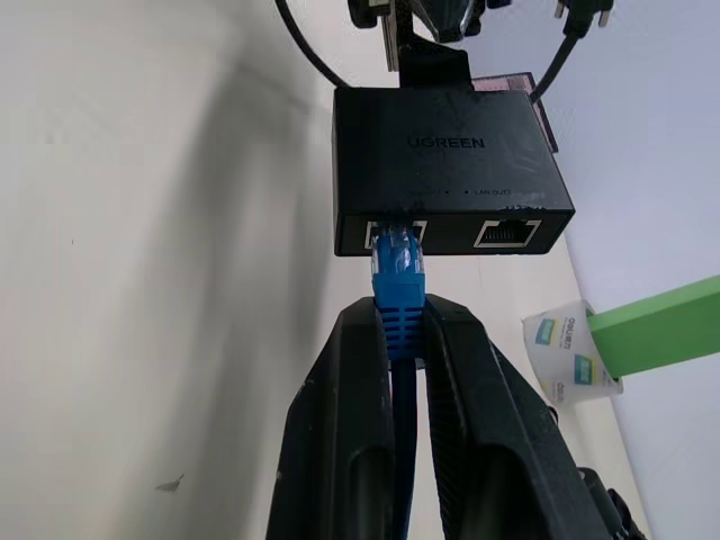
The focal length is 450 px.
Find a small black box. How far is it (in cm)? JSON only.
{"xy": [456, 163], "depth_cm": 11.9}
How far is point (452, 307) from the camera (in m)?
0.088
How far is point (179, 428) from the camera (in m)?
0.122
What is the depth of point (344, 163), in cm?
11.2
